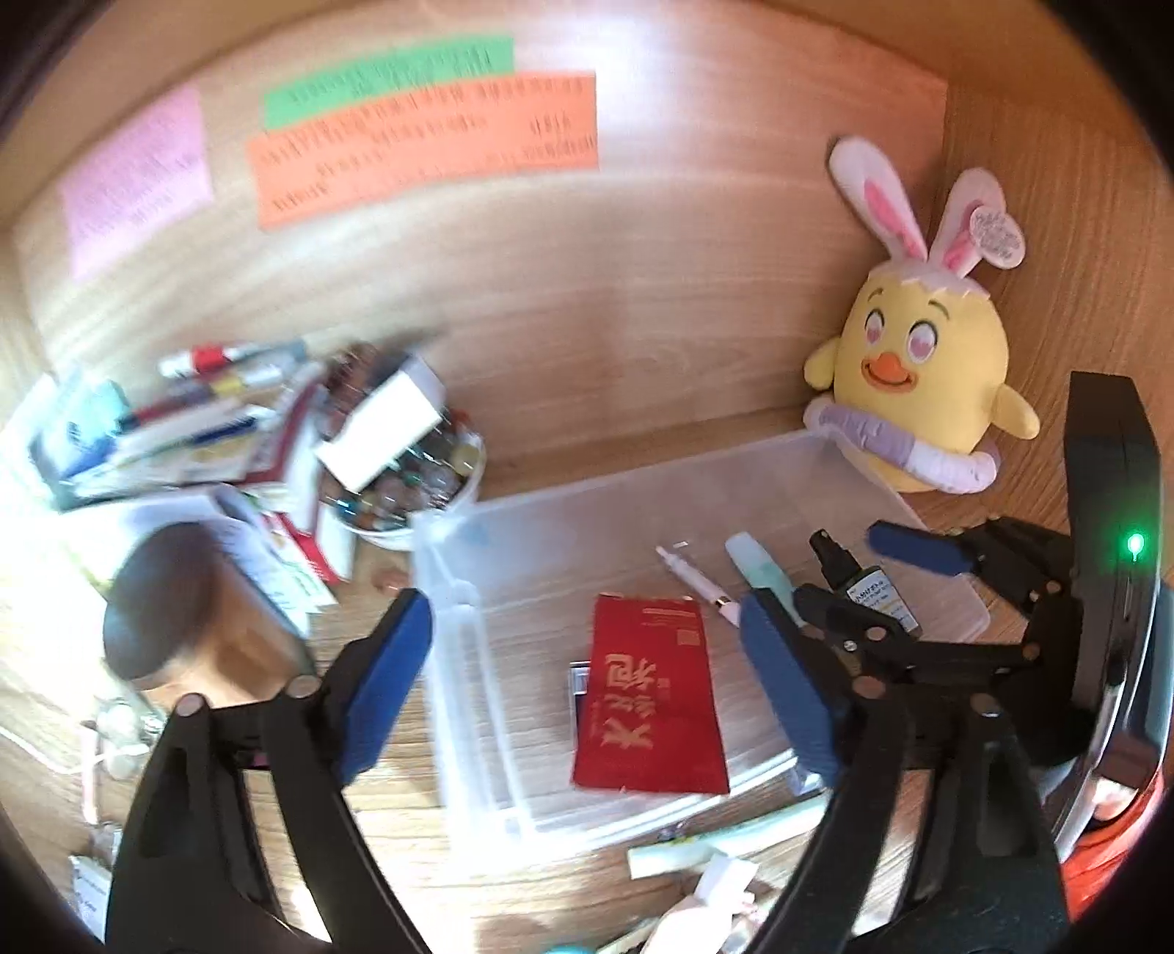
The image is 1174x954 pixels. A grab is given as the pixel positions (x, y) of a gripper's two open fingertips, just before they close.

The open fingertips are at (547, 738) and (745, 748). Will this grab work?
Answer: Yes

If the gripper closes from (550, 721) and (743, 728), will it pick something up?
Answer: Yes

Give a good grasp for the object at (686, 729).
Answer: [[560, 702], [732, 707]]

